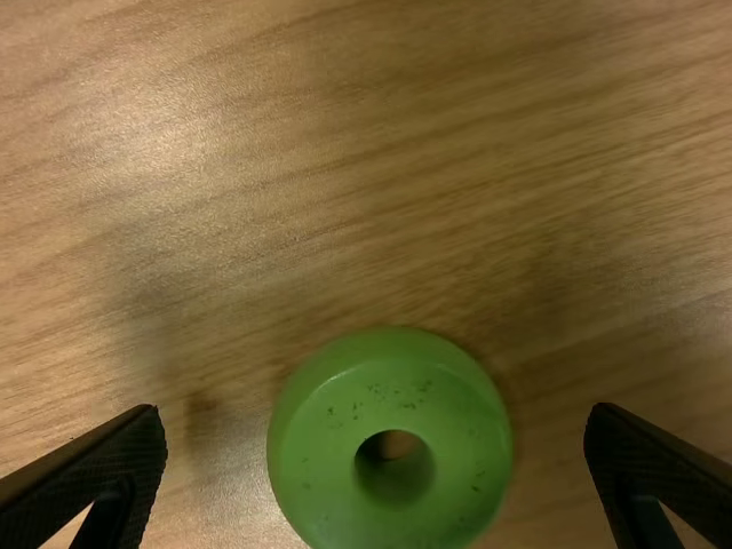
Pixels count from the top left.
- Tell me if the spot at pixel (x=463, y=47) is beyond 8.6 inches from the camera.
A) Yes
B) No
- B
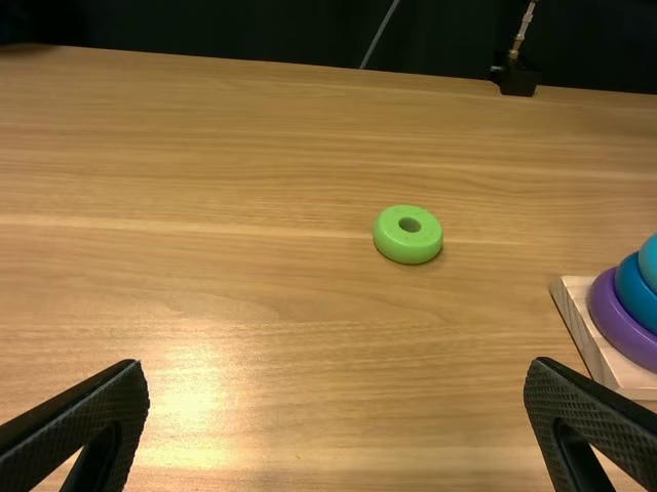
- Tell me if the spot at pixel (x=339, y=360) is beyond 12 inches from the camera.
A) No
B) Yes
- A
